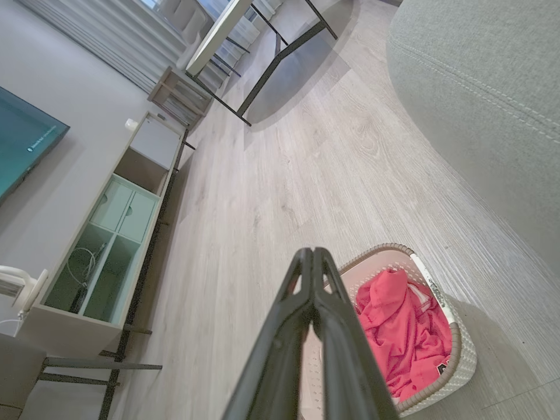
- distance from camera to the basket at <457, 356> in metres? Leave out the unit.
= 0.30
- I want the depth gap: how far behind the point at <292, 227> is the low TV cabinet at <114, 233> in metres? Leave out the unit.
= 0.77
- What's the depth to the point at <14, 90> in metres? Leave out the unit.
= 2.60
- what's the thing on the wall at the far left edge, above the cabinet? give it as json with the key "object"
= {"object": "tv screen"}
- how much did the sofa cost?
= can't tell from the photo
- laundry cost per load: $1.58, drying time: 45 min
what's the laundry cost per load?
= $1.58 per load
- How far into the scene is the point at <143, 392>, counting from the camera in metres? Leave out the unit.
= 1.29
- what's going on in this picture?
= a dark gripper points down over a basket of pinkish-red cloth on a light wood floor, with a grey sofa, a low cabinet, a screen and a table around the room.
